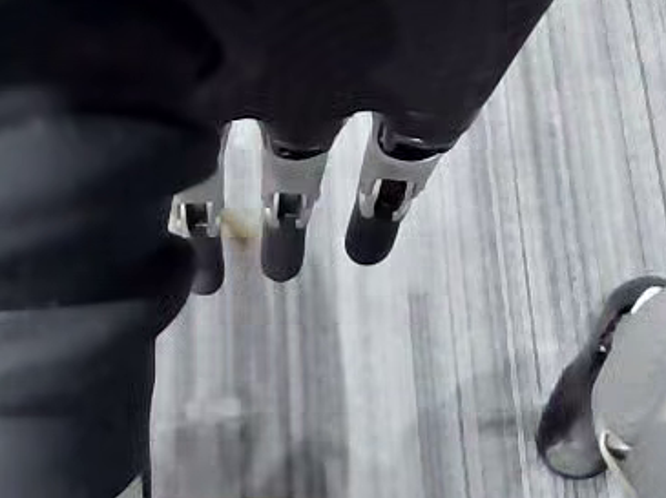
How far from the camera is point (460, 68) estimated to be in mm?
94

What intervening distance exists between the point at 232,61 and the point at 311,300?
59.7 cm

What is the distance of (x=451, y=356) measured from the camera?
605 millimetres

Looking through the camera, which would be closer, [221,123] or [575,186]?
[221,123]

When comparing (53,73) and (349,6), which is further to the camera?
(349,6)

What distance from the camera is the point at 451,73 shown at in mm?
95

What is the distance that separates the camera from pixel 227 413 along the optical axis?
63.4cm

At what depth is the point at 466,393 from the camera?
59.1 cm

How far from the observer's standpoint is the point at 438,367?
604 mm

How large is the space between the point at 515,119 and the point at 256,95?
24.66 inches

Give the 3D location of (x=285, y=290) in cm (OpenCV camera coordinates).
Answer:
(-5.8, 5.1, 66.4)

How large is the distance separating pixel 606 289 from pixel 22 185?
24.65 inches

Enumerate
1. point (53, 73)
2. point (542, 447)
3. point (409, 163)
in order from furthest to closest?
point (542, 447) > point (409, 163) > point (53, 73)

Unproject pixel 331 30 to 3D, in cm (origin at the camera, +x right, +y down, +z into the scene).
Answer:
(-0.1, -2.7, 7.4)

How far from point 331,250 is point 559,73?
30.0 centimetres

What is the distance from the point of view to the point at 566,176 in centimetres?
63.4

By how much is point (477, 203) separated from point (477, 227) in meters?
0.03

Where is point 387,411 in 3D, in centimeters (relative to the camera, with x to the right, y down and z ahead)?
(5.9, 17.7, 60.0)

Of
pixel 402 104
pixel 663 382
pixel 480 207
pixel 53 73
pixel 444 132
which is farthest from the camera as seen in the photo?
pixel 480 207

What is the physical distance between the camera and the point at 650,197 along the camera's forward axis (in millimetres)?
610

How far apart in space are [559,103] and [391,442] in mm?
401

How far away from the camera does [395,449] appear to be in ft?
1.93

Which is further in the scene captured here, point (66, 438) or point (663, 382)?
point (663, 382)
